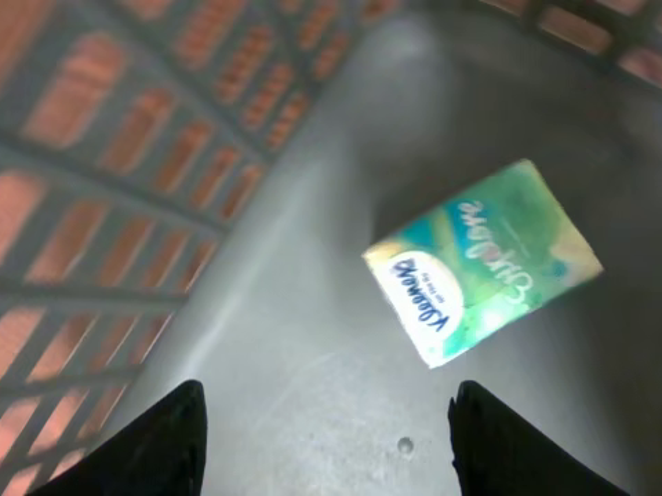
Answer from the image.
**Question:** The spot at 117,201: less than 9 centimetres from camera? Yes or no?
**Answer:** No.

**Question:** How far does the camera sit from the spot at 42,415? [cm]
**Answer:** 15 centimetres.

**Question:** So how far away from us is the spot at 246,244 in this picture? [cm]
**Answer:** 20 centimetres.

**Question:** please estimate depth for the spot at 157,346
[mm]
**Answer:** 196 millimetres.

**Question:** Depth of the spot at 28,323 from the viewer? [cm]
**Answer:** 12 centimetres.

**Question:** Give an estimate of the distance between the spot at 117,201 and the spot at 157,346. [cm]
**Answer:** 9 centimetres.

